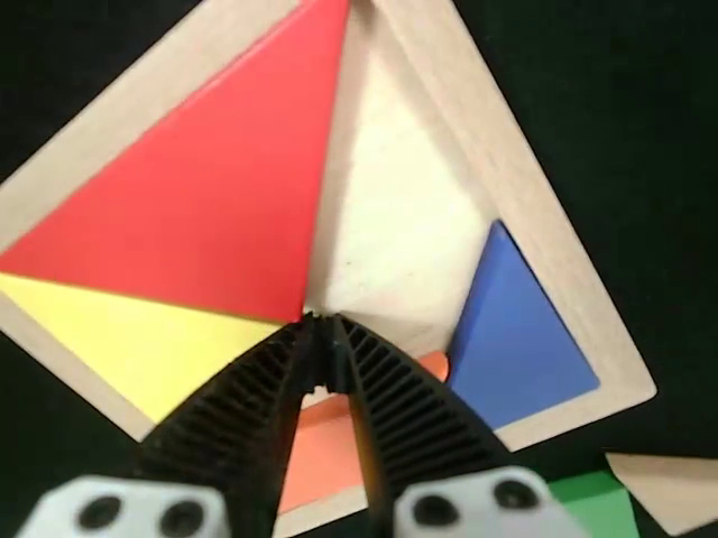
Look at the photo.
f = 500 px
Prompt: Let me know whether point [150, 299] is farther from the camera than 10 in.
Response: no

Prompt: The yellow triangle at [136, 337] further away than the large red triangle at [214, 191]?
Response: yes

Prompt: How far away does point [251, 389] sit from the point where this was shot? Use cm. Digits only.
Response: 10.3

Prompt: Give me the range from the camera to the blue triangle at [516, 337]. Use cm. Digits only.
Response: 12.5

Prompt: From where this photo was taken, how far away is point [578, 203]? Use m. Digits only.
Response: 0.108

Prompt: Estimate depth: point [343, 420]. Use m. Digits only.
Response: 0.141

